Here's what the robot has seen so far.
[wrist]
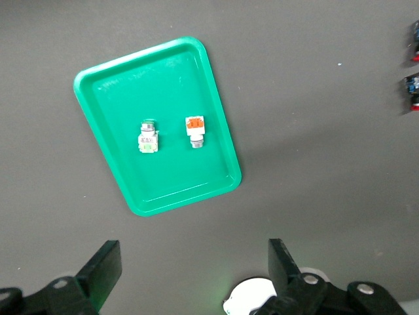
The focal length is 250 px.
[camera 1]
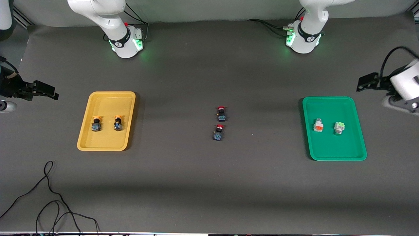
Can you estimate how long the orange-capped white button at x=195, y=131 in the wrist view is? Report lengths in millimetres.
About 68 mm
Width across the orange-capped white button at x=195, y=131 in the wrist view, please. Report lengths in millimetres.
About 37 mm
